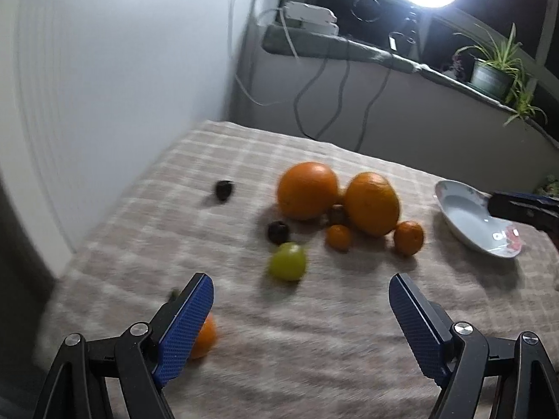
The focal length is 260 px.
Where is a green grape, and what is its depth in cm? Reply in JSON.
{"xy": [288, 261], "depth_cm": 21.6}
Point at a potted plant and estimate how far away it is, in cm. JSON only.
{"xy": [499, 69], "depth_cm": 56.2}
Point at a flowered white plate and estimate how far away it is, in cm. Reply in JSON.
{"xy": [490, 234], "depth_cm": 34.3}
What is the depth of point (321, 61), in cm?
60.2
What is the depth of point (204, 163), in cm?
34.4
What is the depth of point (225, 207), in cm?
28.6
